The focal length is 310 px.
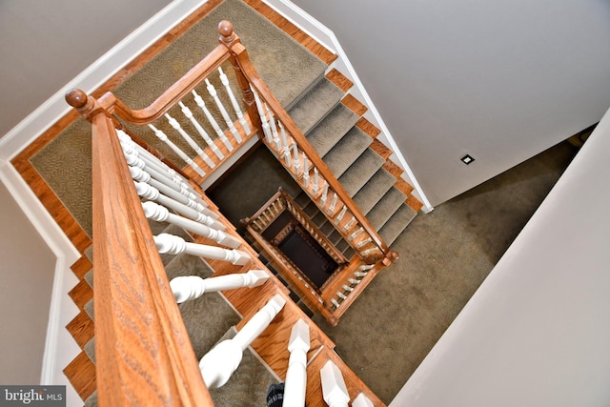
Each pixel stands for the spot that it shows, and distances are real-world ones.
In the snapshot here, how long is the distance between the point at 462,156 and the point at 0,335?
10.6ft

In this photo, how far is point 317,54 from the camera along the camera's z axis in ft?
8.56

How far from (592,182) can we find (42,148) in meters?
3.20

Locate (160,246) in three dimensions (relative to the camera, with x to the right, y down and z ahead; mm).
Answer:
(-394, 117, 834)

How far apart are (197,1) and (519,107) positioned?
2630 millimetres

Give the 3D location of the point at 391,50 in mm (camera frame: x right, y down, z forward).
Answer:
(654, -1164, 2320)

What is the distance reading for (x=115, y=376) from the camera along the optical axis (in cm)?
47

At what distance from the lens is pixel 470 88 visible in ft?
6.89

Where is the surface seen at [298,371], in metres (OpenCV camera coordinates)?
(-0.02, 0.45, 0.82)

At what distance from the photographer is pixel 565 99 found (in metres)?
1.74

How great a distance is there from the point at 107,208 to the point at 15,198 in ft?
6.98

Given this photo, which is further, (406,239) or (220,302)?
(406,239)

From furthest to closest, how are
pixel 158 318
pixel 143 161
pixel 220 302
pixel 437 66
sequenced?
pixel 437 66
pixel 220 302
pixel 143 161
pixel 158 318

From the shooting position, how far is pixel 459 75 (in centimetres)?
209

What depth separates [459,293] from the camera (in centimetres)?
315

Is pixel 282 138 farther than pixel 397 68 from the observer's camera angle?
No

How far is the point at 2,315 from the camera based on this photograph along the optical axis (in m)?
1.56

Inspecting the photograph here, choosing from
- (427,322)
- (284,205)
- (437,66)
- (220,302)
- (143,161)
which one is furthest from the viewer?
(284,205)

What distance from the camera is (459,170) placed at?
9.04 ft

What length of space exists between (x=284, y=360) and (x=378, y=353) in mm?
2125

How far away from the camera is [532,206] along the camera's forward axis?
3305 millimetres

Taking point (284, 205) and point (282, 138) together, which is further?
point (284, 205)

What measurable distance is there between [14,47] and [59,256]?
1413mm
